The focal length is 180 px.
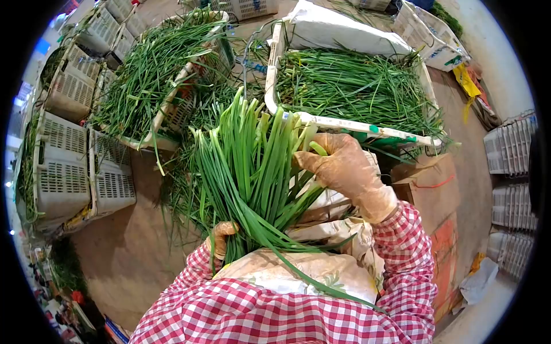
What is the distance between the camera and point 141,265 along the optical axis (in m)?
0.738

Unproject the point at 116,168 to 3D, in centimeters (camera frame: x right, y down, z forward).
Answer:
(-86.3, -2.5, 67.3)

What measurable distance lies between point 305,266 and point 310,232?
146 millimetres

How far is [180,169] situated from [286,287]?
2.371 feet

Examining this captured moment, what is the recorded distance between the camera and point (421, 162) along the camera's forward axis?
614 mm

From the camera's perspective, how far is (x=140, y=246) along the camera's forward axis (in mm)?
722

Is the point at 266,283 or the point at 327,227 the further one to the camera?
the point at 327,227

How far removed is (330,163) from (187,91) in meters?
0.631

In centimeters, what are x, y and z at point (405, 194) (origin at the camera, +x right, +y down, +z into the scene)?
(50.5, 8.3, 53.2)

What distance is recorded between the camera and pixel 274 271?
0.698ft

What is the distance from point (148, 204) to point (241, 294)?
0.909 metres

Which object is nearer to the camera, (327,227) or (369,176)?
(369,176)

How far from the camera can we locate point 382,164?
678mm

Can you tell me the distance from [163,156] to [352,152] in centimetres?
80.4

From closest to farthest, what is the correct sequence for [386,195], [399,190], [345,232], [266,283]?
[386,195], [266,283], [345,232], [399,190]

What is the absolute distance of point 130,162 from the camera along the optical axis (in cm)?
83.3

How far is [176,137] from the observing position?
0.647m

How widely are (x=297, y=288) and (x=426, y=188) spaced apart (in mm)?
633

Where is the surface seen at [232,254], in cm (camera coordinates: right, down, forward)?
(-7.8, 15.2, 29.7)

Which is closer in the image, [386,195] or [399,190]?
[386,195]

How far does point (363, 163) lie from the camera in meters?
0.186

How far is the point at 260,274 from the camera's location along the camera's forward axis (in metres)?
0.212

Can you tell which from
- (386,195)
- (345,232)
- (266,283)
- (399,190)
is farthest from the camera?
(399,190)
